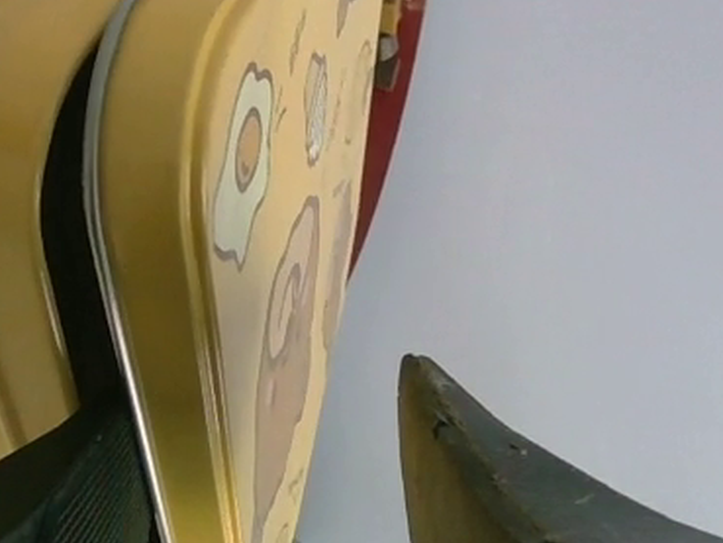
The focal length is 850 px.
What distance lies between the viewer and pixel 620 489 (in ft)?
2.642

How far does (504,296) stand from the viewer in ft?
2.624

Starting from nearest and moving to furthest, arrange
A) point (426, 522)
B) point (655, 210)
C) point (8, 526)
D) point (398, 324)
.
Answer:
point (8, 526), point (426, 522), point (655, 210), point (398, 324)

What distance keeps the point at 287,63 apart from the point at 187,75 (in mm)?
40

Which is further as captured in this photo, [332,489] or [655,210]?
[332,489]

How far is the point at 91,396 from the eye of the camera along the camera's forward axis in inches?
4.50

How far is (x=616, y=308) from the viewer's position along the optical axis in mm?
785

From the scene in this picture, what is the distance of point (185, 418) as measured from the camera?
0.378ft

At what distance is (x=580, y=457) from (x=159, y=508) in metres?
0.729

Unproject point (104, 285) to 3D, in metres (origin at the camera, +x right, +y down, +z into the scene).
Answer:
(-0.031, 0.002, 0.100)

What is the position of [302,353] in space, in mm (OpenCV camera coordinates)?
(-14, 19, 194)

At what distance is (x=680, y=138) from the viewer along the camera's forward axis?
29.87 inches

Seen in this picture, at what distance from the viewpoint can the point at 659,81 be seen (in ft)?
2.481

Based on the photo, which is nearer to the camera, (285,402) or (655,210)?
(285,402)

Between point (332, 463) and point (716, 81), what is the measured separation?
495 millimetres

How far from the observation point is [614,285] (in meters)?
0.783

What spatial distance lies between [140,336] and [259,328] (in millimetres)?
33

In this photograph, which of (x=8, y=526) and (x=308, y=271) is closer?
(x=8, y=526)

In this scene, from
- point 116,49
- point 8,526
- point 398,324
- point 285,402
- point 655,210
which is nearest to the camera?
point 8,526

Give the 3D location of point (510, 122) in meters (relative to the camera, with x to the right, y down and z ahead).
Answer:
(0.131, -0.134, 0.779)

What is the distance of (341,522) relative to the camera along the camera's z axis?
86.0 centimetres

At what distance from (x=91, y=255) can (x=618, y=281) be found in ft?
2.398

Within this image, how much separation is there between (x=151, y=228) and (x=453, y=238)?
71.5 centimetres
